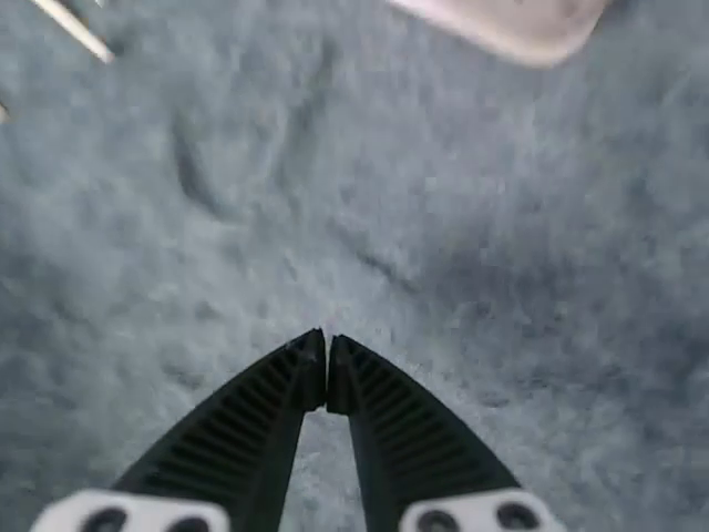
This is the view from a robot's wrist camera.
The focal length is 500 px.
the spot at pixel (525, 231) depth: 7.1 in
the spot at pixel (233, 153) vs the spot at pixel (476, 459) nearer: the spot at pixel (476, 459)
straight-line distance the spot at pixel (476, 459) to the spot at pixel (293, 101): 5.5 in
depth reading for the spot at pixel (310, 442): 7.3 in
depth of the spot at pixel (657, 280): 7.0 in
